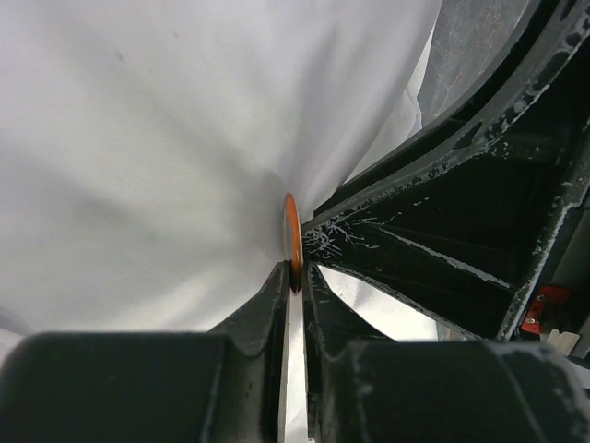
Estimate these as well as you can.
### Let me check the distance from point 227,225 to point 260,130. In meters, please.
0.042 m

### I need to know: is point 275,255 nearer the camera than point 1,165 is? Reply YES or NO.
NO

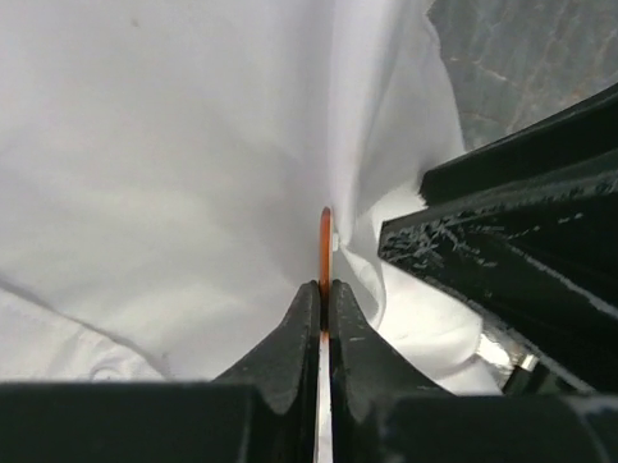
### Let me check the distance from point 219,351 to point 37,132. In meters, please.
0.103 m

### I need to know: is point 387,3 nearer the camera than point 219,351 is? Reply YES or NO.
YES

